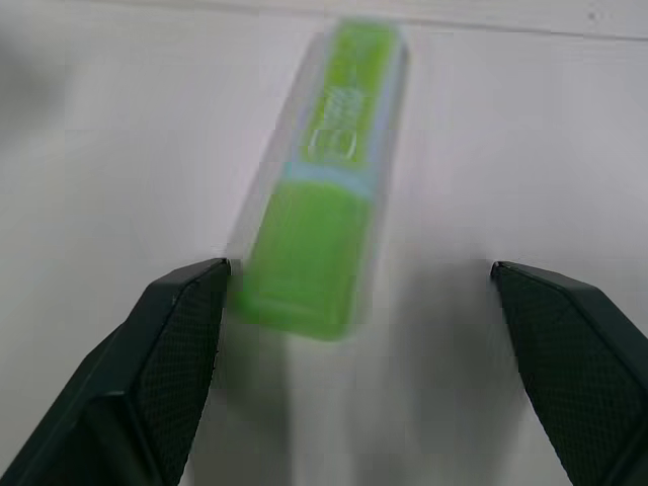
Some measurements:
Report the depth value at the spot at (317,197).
about 10.6 centimetres

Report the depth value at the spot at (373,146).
about 11.7 centimetres

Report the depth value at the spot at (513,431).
about 8.9 centimetres

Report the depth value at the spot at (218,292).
about 8.8 centimetres

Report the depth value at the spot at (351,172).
about 11.1 centimetres

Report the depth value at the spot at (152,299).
about 6.9 centimetres

